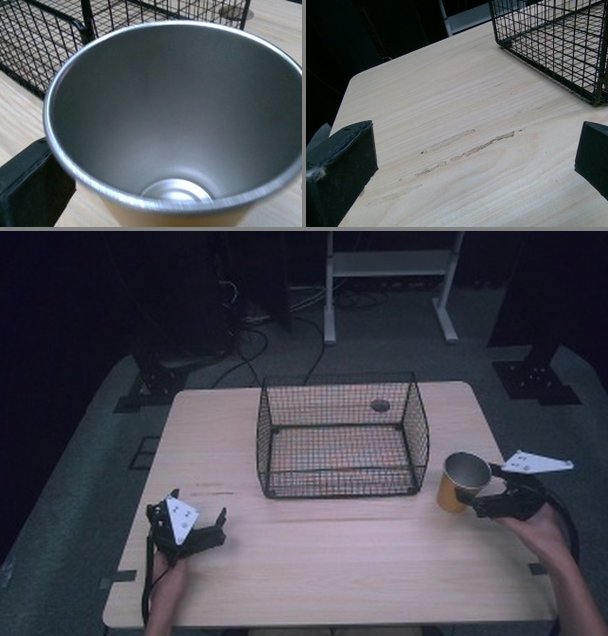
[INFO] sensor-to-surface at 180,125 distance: 0.124 metres
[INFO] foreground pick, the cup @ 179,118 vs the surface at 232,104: The surface at 232,104
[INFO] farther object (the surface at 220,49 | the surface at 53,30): The surface at 53,30
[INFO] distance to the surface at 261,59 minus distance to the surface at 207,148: -0.024 metres
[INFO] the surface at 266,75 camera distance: 0.097 metres
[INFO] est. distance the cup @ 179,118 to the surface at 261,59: 0.044 metres
